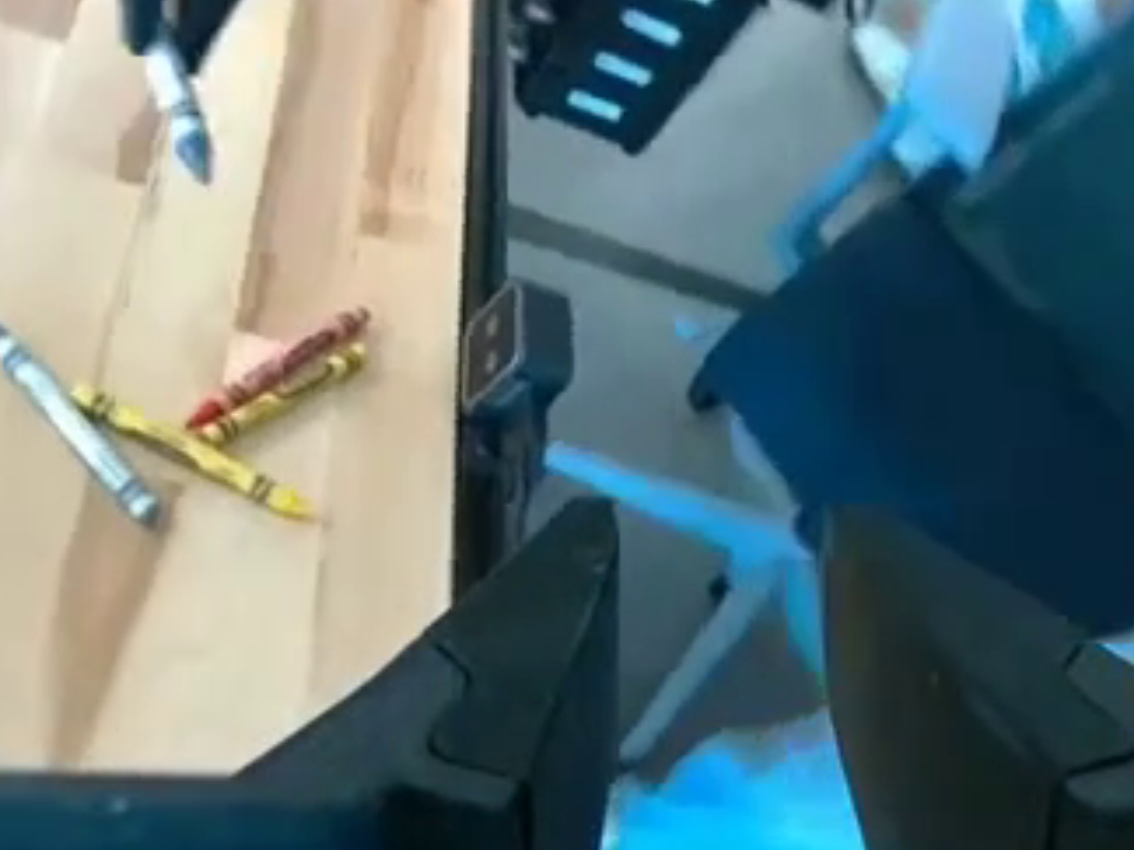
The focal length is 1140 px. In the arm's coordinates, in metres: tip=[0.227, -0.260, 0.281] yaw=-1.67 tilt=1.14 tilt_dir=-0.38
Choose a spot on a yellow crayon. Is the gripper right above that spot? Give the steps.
Yellow crayon: pixel (96, 400)
Going straight down, the gripper lands: below the image
Offset right in the image ≈ -0.062 m
Offset up in the image ≈ 0.189 m
Image right, in the arm's axes = (cos(yaw), sin(yaw)) = (cos(-1.67), sin(-1.67)) = (-0.099, -0.995)
Image up, in the arm's axes = (-sin(yaw), cos(yaw)) = (0.995, -0.099)
Move = offset right × image right + offset up × image up = -0.062 × (-0.099, -0.995) + 0.189 × (0.995, -0.099) = (0.194, 0.043) m
Target = tip + move = (0.227, -0.260) + (0.194, 0.043) = (0.421, -0.217) m
Length of the move = √(0.194² + 0.043²) = 0.199 m
Lined up (within 0.02 m)? 0.199 ≥ 0.02, so no
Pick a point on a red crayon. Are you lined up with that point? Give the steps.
Red crayon: pixel (351, 320)
Going straight down, the gripper lands: below the image
Offset right in the image ≈ 0.018 m
Offset up in the image ≈ 0.261 m
Image right, in the arm's axes = (cos(yaw), sin(yaw)) = (cos(-1.67), sin(-1.67)) = (-0.099, -0.995)
Image up, in the arm's axes = (-sin(yaw), cos(yaw)) = (0.995, -0.099)
Move = offset right × image right + offset up × image up = 0.018 × (-0.099, -0.995) + 0.261 × (0.995, -0.099) = (0.258, -0.044) m
Target = tip + move = (0.227, -0.260) + (0.258, -0.044) = (0.485, -0.304) m
Length of the move = √(0.258² + (-0.044)²) = 0.262 m
Lined up (within 0.02 m)? 0.262 ≥ 0.02, so no
